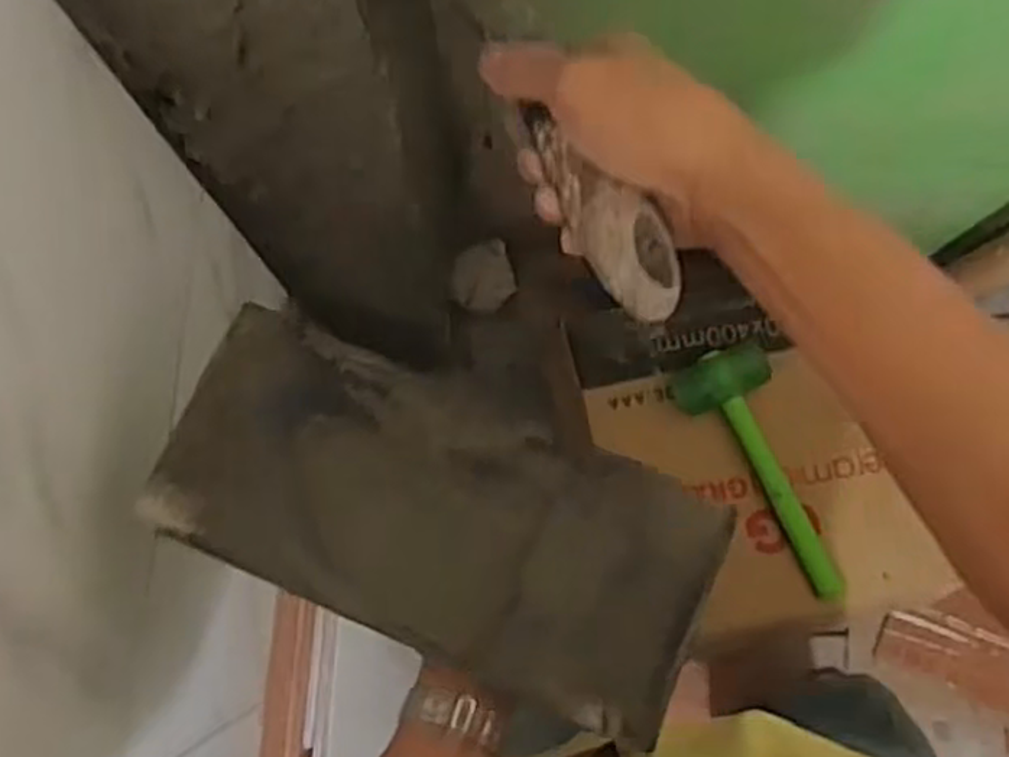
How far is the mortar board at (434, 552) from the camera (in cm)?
53.6
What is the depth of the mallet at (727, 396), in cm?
120.4
